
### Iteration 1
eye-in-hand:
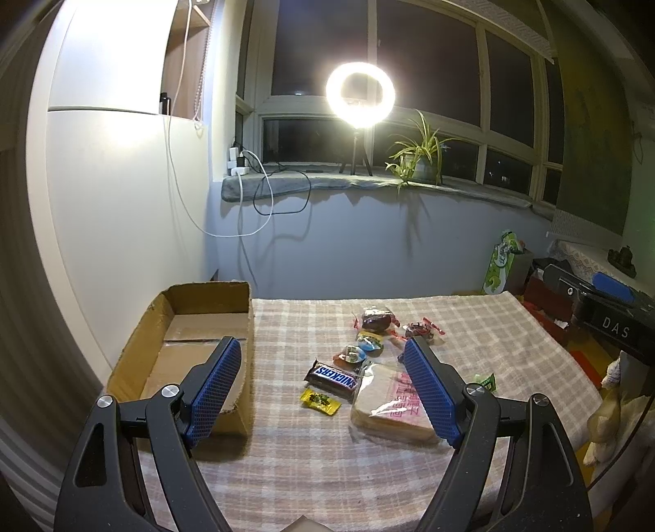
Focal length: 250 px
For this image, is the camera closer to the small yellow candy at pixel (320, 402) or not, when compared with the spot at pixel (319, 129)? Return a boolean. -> True
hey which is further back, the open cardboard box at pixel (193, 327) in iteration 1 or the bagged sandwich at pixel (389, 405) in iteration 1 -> The open cardboard box.
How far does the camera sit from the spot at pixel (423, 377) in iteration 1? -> Approximately 9 centimetres.

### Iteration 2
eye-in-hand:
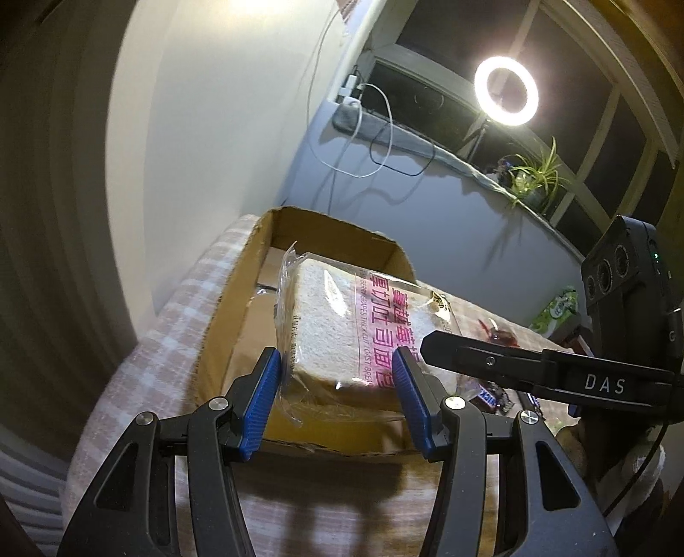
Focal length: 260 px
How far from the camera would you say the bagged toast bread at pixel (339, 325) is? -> Approximately 13 centimetres.
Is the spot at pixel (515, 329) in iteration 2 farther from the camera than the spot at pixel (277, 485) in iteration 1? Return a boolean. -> True
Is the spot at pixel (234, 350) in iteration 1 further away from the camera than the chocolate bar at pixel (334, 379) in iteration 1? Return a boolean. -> False

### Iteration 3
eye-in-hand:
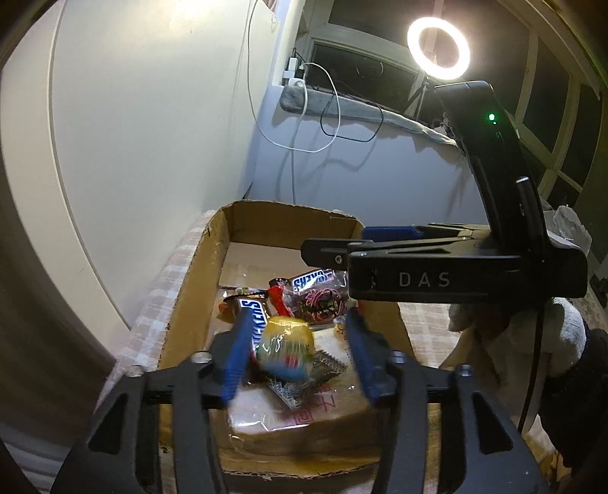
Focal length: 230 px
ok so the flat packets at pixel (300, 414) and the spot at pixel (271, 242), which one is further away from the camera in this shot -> The spot at pixel (271, 242).
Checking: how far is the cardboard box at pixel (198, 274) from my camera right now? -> Approximately 19 centimetres.

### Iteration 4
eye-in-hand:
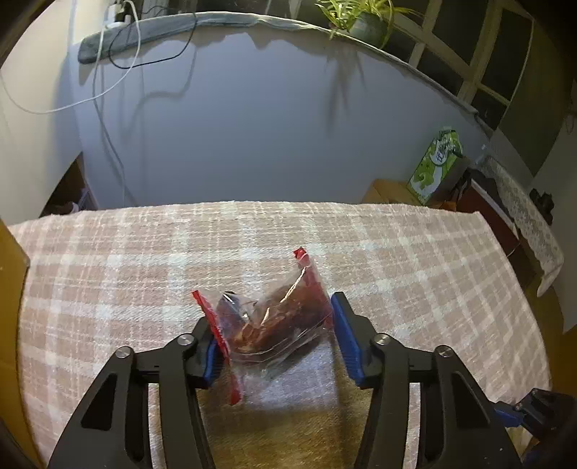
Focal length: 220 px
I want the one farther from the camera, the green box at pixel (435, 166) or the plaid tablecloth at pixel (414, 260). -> The green box.
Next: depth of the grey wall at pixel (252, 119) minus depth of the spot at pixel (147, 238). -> Approximately 36 centimetres.
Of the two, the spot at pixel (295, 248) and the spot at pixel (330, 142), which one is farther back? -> The spot at pixel (330, 142).
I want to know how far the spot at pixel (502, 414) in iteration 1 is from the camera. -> Approximately 6 centimetres.
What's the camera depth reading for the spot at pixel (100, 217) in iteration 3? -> Approximately 13 centimetres.
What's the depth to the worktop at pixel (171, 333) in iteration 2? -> Approximately 19 centimetres.
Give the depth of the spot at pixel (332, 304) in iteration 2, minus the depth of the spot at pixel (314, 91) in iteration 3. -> -40 centimetres.
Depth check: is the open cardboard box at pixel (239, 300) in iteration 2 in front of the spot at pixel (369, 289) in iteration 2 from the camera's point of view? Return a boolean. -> False
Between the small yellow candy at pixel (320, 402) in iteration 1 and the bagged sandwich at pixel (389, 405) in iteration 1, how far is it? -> Approximately 8 centimetres.
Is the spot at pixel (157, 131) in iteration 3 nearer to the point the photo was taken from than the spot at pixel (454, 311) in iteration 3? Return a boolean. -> False
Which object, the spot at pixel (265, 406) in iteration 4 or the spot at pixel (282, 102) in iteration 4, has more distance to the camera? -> The spot at pixel (282, 102) in iteration 4.
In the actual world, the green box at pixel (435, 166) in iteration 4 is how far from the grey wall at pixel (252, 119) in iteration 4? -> Approximately 64 centimetres.
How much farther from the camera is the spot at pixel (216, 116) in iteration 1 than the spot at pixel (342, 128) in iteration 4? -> 12 centimetres.
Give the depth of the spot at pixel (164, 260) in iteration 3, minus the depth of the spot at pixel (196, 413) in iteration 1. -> 19 centimetres.
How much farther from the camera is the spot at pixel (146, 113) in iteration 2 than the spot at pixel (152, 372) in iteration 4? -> 4 centimetres.
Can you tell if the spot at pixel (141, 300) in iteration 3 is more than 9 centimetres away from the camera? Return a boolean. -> True
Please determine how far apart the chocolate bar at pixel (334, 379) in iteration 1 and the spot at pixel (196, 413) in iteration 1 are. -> Approximately 25 centimetres.
